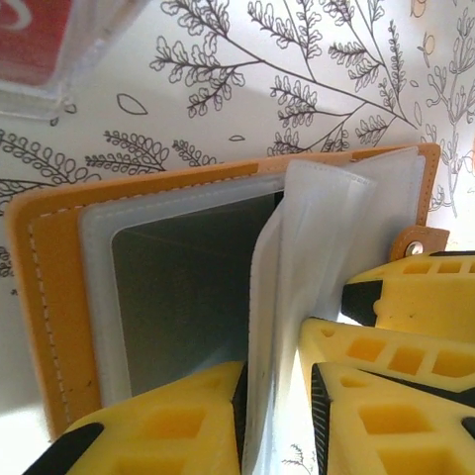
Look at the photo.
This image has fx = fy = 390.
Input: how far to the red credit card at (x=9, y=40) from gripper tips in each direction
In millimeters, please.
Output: left: 41, up: 74 and back: 6
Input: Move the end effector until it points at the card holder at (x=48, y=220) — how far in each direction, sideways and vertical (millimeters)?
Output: left: 43 and up: 44
